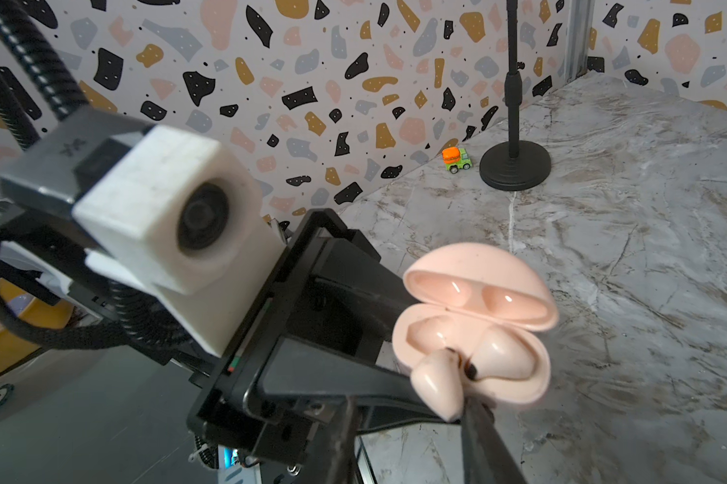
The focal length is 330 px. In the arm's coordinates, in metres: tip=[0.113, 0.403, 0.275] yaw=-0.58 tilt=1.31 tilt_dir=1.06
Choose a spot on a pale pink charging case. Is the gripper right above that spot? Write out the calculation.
Pale pink charging case: pixel (476, 288)
Where the gripper would land: below the image
Error right in the image ≈ 0.026 m
Error up in the image ≈ 0.026 m
Image right, in the arm's axes = (cos(yaw), sin(yaw)) = (cos(-0.58), sin(-0.58)) = (0.836, -0.548)
Image up, in the arm's axes = (-sin(yaw), cos(yaw)) = (0.548, 0.836)
Move = error right * image right + error up * image up = 0.026 * (0.836, -0.548) + 0.026 * (0.548, 0.836) = (0.036, 0.007) m
Goal = tip + move = (0.113, 0.403) + (0.036, 0.007) = (0.149, 0.410) m
Length of the move = sqrt(0.036^2 + 0.007^2) = 0.037 m
Lined up (within 0.02 m)? 0.037 >= 0.02, so no
